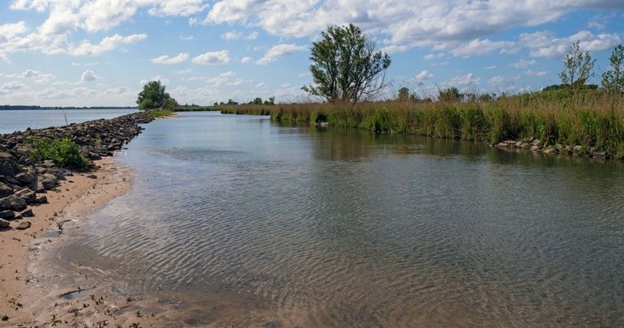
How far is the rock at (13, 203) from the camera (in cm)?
791.4
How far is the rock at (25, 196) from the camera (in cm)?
856.2
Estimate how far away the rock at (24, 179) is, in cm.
968.8
